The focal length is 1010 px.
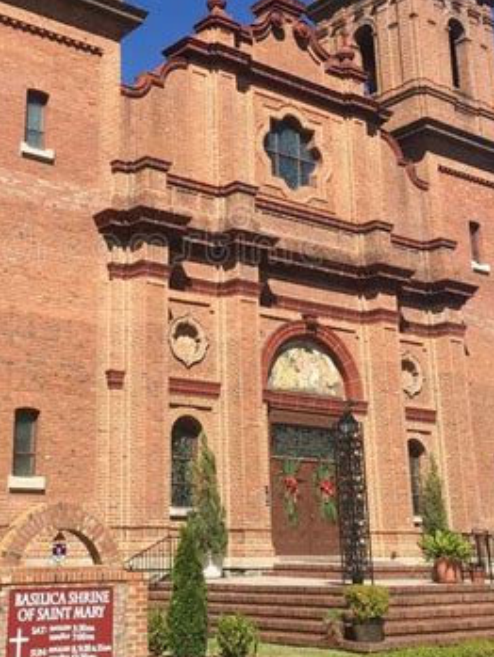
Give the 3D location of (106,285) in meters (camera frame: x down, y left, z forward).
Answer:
(-1.03, 3.35, 24.00)

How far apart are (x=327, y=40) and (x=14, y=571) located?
29.8 metres

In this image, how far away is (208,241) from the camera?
85.2 feet

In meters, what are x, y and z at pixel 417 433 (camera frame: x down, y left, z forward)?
(3.11, -5.07, 31.16)

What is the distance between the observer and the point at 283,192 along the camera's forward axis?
94.7 ft

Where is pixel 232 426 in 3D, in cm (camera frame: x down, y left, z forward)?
(238, 36, 2510)

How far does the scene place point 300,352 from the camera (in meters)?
28.1

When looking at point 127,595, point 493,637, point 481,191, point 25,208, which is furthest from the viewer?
point 481,191

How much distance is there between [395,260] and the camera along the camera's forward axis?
3056 centimetres

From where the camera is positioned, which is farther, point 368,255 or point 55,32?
point 368,255

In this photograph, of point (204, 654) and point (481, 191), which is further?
point (481, 191)

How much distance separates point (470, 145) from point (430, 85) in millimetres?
2544

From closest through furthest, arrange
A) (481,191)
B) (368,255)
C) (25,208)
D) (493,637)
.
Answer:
(493,637), (25,208), (368,255), (481,191)

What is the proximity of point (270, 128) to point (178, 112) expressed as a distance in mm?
3431

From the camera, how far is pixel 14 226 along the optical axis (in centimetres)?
2252

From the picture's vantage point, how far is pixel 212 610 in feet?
66.5

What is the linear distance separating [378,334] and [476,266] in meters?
6.46

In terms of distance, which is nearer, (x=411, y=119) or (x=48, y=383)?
(x=48, y=383)

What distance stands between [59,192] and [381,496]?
477 inches

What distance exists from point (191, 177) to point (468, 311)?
467 inches

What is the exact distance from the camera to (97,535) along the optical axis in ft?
46.7

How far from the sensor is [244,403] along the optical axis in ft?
82.9

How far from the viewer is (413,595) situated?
64.6ft
